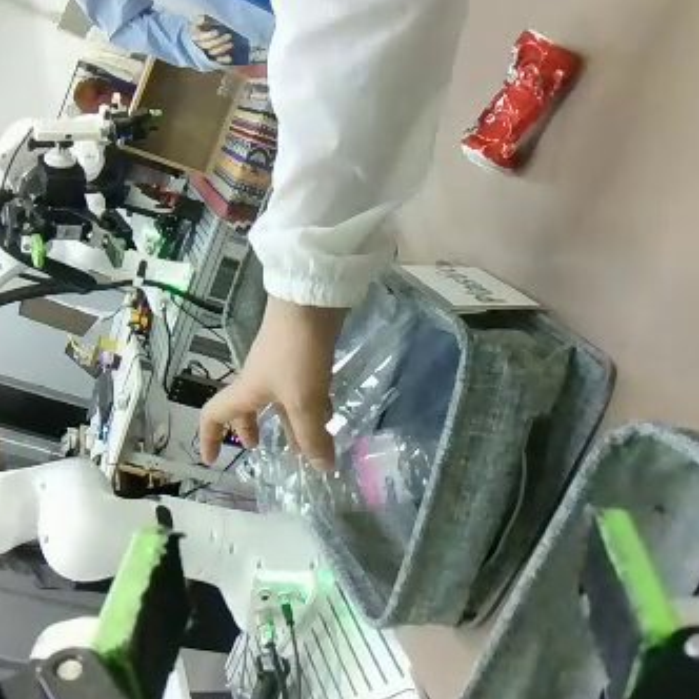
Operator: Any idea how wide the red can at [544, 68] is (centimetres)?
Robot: 4.8
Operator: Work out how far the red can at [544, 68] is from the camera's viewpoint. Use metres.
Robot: 0.589
